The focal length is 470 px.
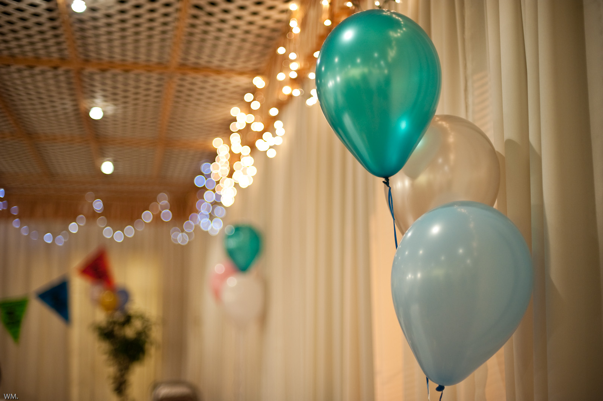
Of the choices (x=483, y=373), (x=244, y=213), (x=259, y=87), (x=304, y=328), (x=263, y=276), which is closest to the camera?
(x=483, y=373)

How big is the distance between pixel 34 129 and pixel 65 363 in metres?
4.61

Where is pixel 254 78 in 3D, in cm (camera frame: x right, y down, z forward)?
(-37, -98, 382)

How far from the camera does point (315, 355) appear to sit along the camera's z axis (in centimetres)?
293

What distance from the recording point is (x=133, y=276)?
8.47m

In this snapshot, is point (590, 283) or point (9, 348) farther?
point (9, 348)

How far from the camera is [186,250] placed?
861cm

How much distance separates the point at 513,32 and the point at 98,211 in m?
8.18

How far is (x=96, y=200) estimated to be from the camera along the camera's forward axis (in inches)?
326

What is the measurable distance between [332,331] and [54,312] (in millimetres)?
6912

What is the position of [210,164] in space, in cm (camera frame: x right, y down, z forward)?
(-118, -47, 618)

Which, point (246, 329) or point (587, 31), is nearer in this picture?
point (587, 31)

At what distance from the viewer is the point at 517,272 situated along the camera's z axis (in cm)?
105

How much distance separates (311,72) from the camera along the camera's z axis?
9.80 ft

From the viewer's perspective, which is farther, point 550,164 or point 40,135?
point 40,135

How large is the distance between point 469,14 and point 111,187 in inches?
276

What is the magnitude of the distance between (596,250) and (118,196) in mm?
8056

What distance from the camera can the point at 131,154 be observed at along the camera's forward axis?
5.98 meters

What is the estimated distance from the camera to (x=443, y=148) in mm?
1317

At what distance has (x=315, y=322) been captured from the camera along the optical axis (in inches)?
117

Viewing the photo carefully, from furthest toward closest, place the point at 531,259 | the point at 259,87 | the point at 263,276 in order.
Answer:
the point at 263,276 → the point at 259,87 → the point at 531,259

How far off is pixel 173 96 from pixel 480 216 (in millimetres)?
3713

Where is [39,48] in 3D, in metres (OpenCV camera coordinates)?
(-1.94, -1.13, 3.52)
